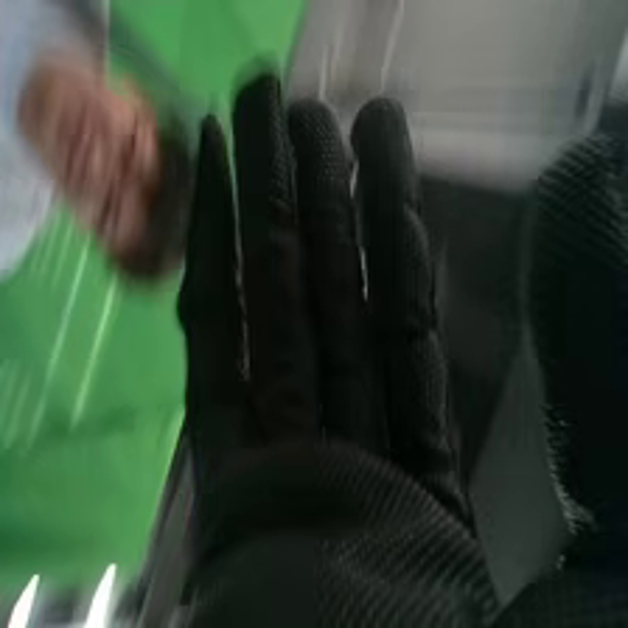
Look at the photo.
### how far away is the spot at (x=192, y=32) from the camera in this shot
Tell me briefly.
The spot at (x=192, y=32) appears at a camera distance of 101.3cm.

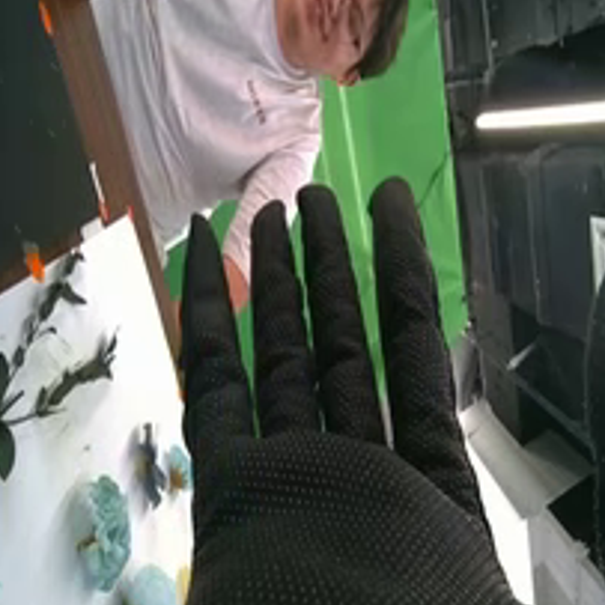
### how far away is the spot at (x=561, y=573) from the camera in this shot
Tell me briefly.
The spot at (x=561, y=573) appears at a camera distance of 237.8cm.

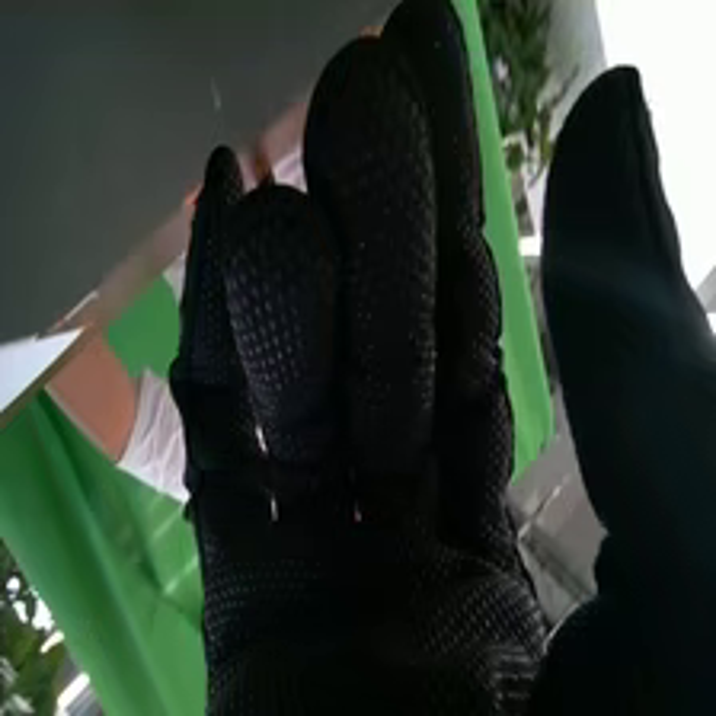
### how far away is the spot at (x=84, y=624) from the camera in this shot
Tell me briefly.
The spot at (x=84, y=624) appears at a camera distance of 127.8cm.

